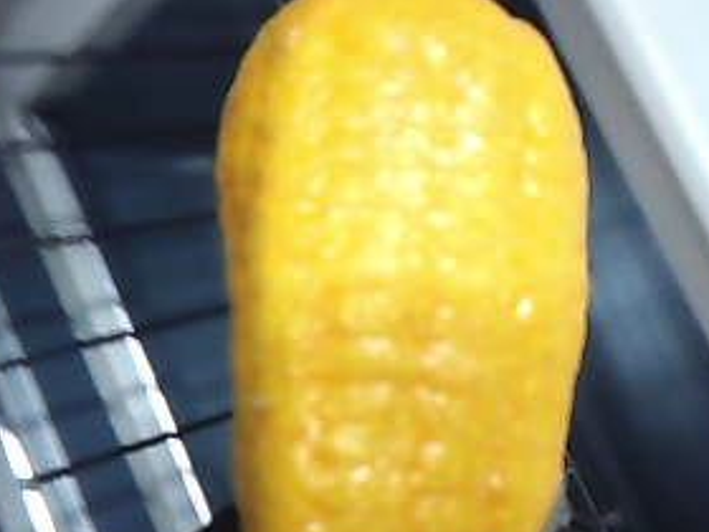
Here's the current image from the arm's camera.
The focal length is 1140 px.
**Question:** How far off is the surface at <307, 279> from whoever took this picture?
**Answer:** 10.2 centimeters

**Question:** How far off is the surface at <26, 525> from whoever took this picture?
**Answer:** 27.9 centimeters

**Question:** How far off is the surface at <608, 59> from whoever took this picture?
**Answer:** 17.8 centimeters

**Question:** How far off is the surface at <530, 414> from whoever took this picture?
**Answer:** 10.7 centimeters

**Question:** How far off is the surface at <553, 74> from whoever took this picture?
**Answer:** 11.2 centimeters

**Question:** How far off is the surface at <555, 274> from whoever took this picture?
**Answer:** 10.9 centimeters

